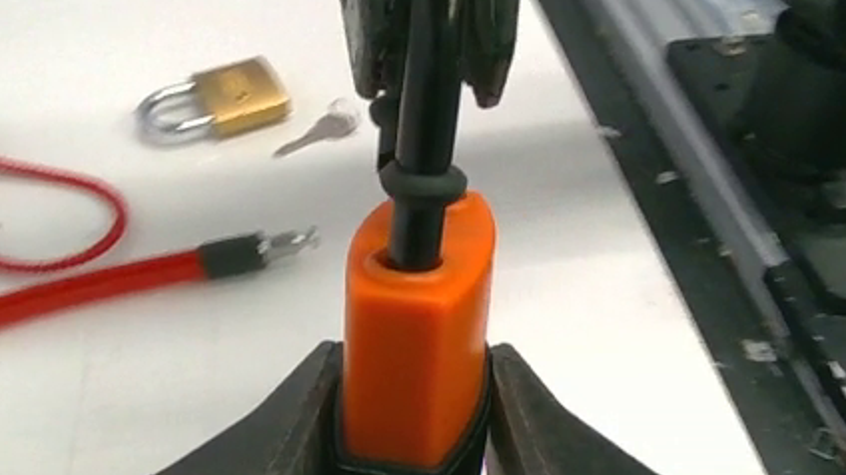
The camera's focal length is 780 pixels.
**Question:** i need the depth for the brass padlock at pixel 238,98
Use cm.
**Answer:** 39.5 centimeters

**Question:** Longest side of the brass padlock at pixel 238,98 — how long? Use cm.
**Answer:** 7.4 centimeters

